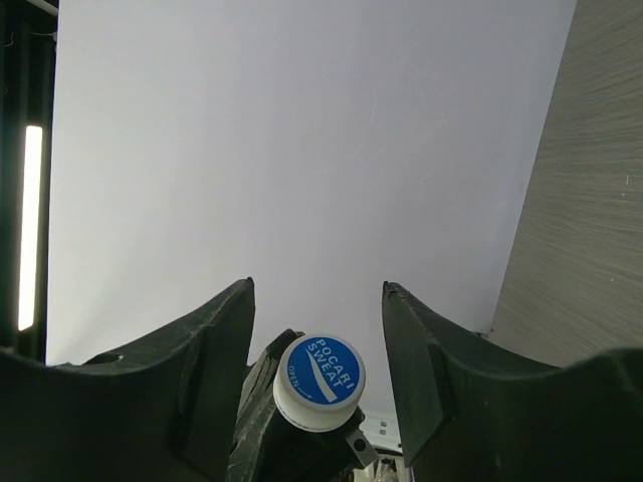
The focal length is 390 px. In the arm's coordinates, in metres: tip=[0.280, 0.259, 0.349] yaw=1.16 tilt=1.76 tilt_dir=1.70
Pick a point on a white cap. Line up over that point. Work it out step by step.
White cap: at (319, 379)
Spot straight below the gripper: right of the picture
Gap right in the picture ≈ -0.030 m
Gap up in the picture ≈ -0.017 m
Picture right, in the arm's axes = (cos(yaw), sin(yaw)) = (cos(1.16), sin(1.16)) = (0.399, 0.917)
Picture up, in the arm's axes = (-sin(yaw), cos(yaw)) = (-0.917, 0.399)
Move = gap right * picture right + gap up * picture up = -0.030 * (0.399, 0.917) + (-0.017) * (-0.917, 0.399) = (0.004, -0.034) m
New position = tip + move = (0.280, 0.259) + (0.004, -0.034) = (0.284, 0.225) m
Length of the move = sqrt(0.004^2 + (-0.034)^2) = 0.034 m
Lined up already (within 0.02 m)? 0.034 >= 0.02, so no
